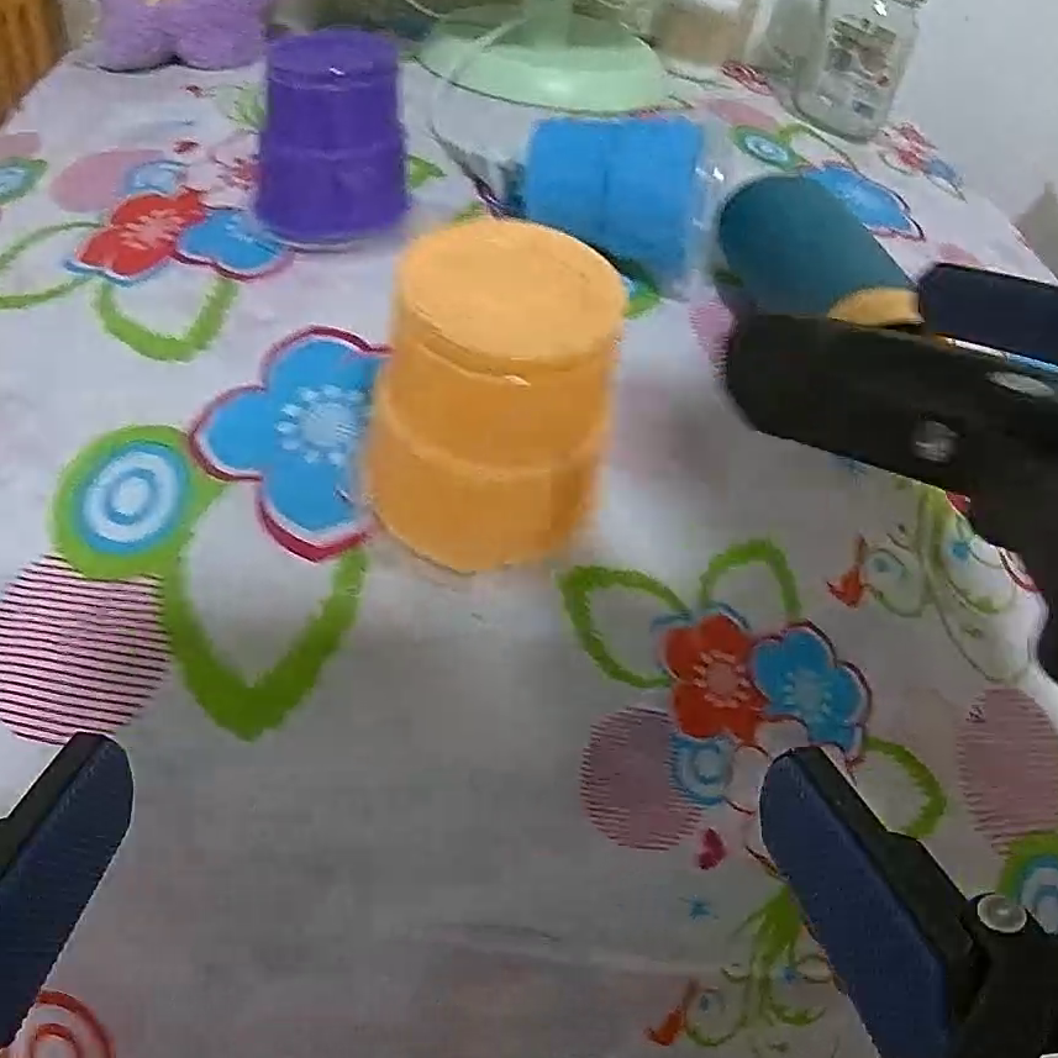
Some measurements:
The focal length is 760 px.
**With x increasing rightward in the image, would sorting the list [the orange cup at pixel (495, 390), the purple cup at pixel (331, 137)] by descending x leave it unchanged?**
yes

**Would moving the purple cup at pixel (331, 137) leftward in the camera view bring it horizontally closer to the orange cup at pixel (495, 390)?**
no

